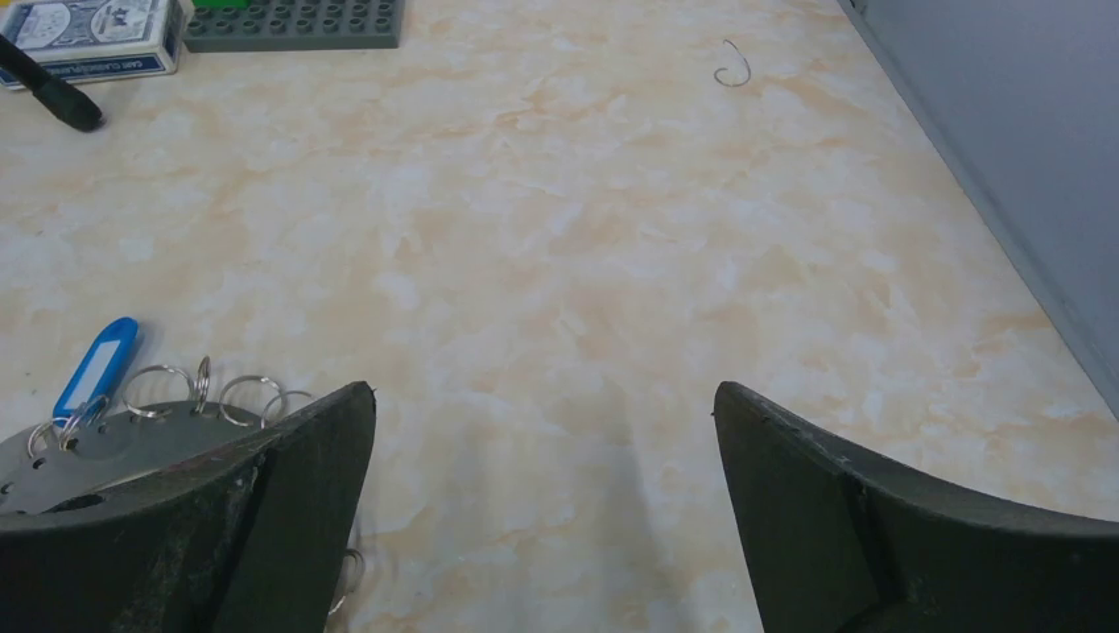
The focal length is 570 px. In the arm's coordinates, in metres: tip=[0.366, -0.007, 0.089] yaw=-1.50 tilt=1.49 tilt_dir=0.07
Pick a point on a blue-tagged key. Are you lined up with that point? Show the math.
Blue-tagged key: pixel (95, 381)
Where the gripper would land if lowered vertically: (545, 494)
Offset right in the picture ≈ -0.178 m
Offset up in the picture ≈ 0.040 m
Picture right, in the arm's axes = (cos(yaw), sin(yaw)) = (cos(-1.50), sin(-1.50)) = (0.071, -0.997)
Picture up, in the arm's axes = (-sin(yaw), cos(yaw)) = (0.997, 0.071)
Move = offset right × picture right + offset up × picture up = -0.178 × (0.071, -0.997) + 0.040 × (0.997, 0.071) = (0.027, 0.180) m
New position = tip + move = (0.366, -0.007) + (0.027, 0.180) = (0.393, 0.173) m
Distance to move = √(0.027² + 0.180²) = 0.182 m
Lined up (within 0.02 m)? 0.182 ≥ 0.02, so no
